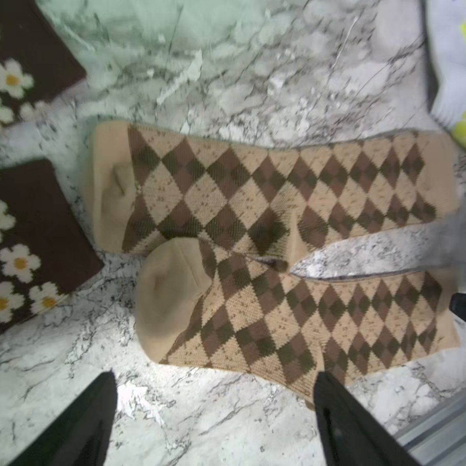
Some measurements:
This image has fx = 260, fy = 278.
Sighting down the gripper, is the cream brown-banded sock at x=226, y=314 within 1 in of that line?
No.
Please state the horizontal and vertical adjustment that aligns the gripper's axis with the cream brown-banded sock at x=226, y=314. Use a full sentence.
Aligning the claw with the cream brown-banded sock at x=226, y=314 in the gripper frame takes 0.5 in to the right and 1.5 in down.
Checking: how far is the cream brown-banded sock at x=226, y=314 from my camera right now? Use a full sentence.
The cream brown-banded sock at x=226, y=314 sits 7.1 in from the camera.
